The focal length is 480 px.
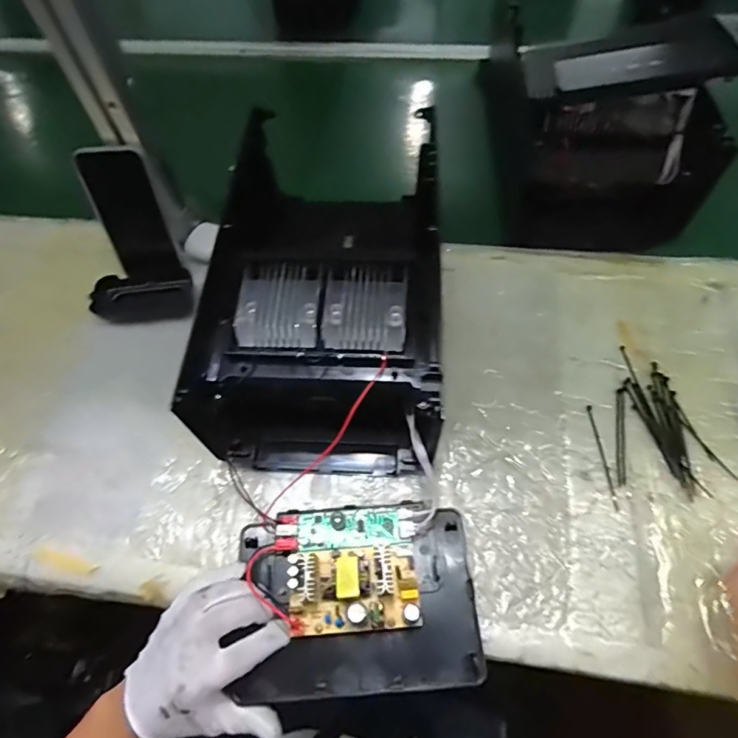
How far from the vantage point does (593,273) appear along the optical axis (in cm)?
55.0

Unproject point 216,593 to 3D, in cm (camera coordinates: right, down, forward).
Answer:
(-11.6, 17.0, 36.8)

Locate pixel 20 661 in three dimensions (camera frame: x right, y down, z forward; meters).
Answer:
(-0.547, 0.459, 0.762)

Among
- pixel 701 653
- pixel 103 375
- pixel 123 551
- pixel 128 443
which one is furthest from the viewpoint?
pixel 103 375

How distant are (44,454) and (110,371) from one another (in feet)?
0.338

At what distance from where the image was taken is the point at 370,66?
809mm

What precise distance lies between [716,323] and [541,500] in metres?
0.272

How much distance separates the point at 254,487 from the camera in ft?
1.475

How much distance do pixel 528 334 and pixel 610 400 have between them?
104 mm

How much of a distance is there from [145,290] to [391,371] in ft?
1.103

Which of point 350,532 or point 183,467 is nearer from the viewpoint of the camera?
point 350,532

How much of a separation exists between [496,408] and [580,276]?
19.6cm

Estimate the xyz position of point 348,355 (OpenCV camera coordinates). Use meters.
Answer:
(-0.017, -0.011, 0.397)

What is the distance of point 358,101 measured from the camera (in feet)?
2.747

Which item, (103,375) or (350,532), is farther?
(103,375)

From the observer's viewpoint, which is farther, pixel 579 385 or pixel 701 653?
pixel 579 385

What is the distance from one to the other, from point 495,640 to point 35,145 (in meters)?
1.361

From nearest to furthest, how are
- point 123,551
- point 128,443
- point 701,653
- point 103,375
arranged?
1. point 701,653
2. point 123,551
3. point 128,443
4. point 103,375

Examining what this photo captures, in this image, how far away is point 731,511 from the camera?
1.347 feet

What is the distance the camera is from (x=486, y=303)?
1.754 feet

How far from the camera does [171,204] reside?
54.3 cm

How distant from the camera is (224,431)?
1.398 feet

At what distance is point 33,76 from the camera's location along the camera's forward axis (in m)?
0.893
